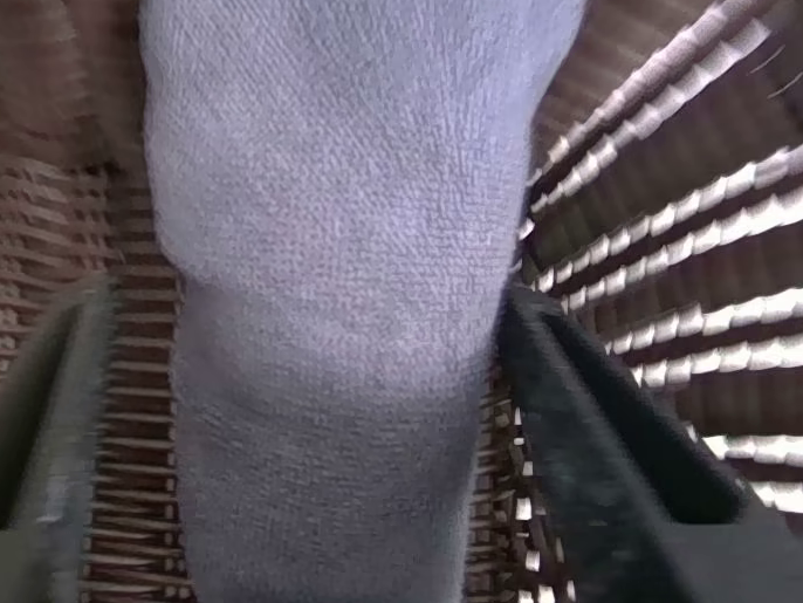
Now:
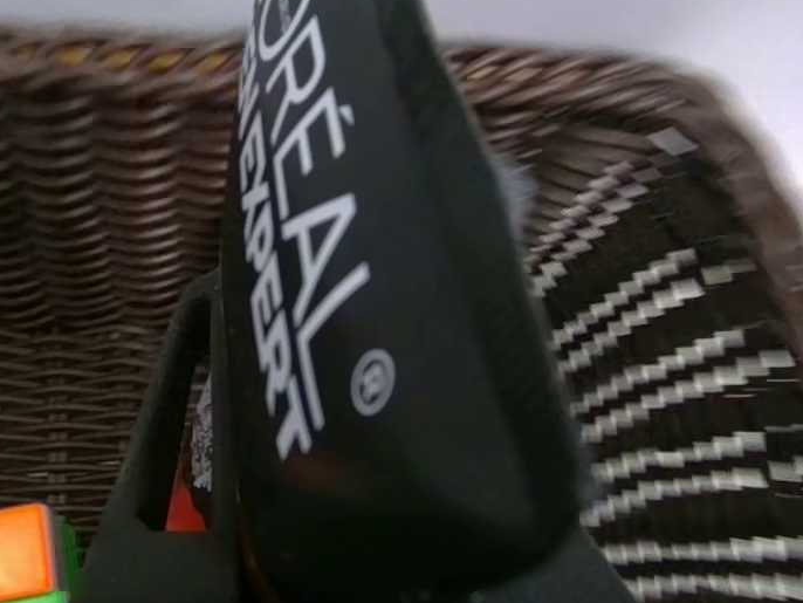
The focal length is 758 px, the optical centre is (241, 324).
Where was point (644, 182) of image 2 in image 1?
[771, 29]
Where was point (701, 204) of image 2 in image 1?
out of view
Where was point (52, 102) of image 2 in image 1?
out of view
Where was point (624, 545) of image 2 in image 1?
hidden
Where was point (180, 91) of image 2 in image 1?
out of view
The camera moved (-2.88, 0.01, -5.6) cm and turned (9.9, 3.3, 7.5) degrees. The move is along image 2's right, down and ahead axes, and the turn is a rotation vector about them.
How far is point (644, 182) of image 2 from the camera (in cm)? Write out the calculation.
Same point in image 1: (771, 29)
Lens distortion: too large to triangulate
Depth by eye ≈ 19.1 cm
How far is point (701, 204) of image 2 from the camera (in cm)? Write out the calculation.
Same point in image 1: out of view, so can't triangulate
Depth by eye ≈ 18.0 cm
